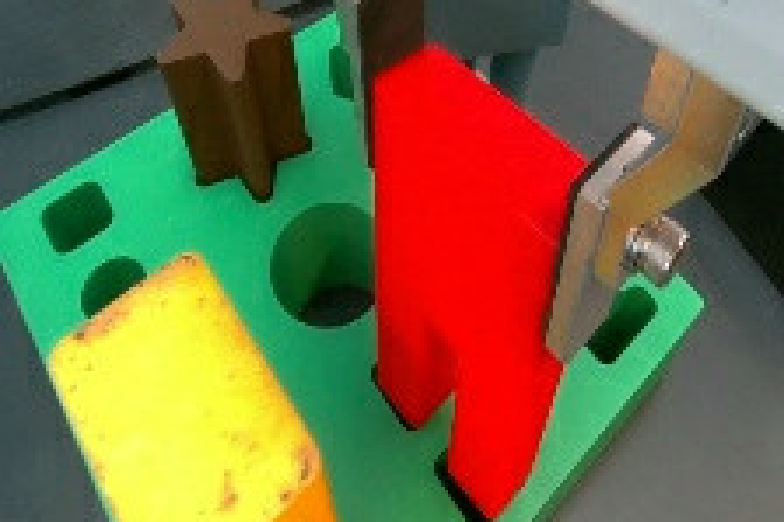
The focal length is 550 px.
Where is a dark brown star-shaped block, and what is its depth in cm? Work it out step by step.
Location: (229, 78)
Edges: (176, 108), (295, 79)
Span in the image = sqrt((295 - 176)^2 + (108 - 79)^2) = 122 px
Actual span: about 5.1 cm
Depth = focal length * actual span / span in the image = 550 * 5.1 / 122 = 23.0 cm
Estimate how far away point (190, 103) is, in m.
0.231
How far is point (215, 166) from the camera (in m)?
0.255
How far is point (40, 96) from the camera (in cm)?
33.6
